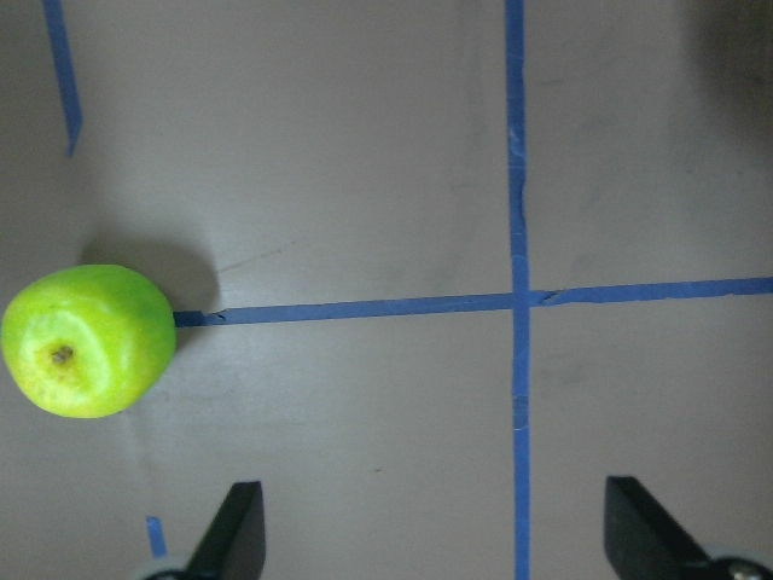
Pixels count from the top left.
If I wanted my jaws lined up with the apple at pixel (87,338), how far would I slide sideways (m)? It comes to 0.162 metres to the left.
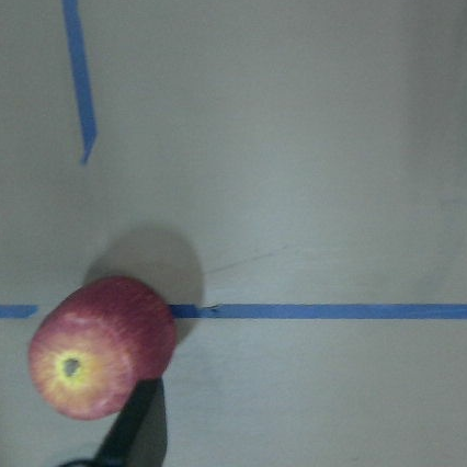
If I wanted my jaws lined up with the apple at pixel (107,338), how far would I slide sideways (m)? It comes to 0.104 metres to the left.
